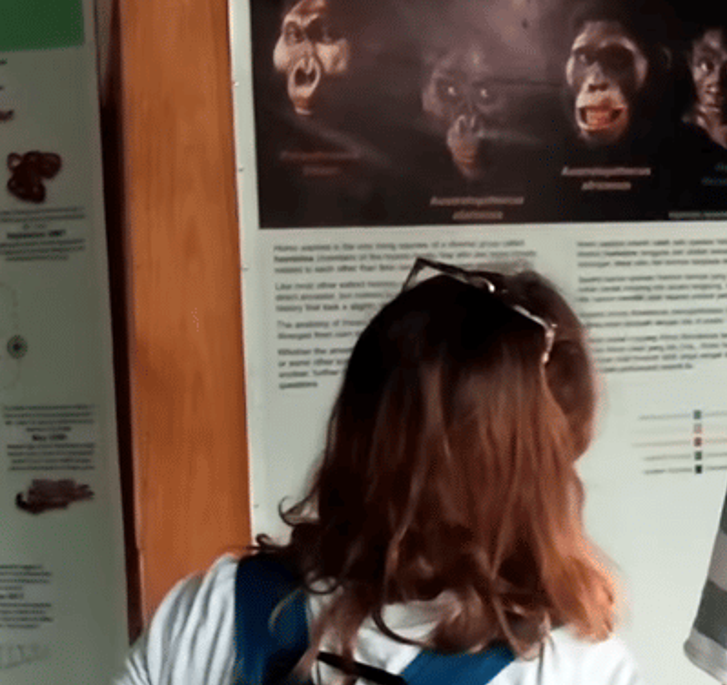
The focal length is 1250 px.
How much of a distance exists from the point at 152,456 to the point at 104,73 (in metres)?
0.92

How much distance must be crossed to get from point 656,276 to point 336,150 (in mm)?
638

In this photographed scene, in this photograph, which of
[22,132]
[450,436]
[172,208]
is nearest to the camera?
[450,436]

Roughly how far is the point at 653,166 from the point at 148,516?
3.59ft

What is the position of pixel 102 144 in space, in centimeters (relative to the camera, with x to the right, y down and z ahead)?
(-52, -40, 257)

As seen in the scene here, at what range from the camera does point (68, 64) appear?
2.43m

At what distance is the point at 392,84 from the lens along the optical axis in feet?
7.10

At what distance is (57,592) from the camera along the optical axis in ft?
8.16

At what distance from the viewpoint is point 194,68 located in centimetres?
207

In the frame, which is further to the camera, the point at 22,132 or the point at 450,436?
the point at 22,132

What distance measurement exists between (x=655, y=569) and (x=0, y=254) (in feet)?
4.58

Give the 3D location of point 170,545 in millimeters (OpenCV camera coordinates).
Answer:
(-316, 334, 2065)

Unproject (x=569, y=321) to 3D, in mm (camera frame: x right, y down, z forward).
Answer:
(201, -21, 1218)

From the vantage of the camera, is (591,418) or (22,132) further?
(22,132)

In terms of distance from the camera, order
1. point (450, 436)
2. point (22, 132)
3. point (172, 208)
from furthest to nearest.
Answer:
point (22, 132) > point (172, 208) > point (450, 436)

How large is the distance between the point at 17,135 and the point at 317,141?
2.22 feet

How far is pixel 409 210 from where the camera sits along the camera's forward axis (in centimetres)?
218

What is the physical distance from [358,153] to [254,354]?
39cm

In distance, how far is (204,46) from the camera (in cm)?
208

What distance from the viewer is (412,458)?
1144mm

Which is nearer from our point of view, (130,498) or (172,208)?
(172,208)

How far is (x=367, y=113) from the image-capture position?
7.08 ft

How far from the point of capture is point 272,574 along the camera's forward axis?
117cm
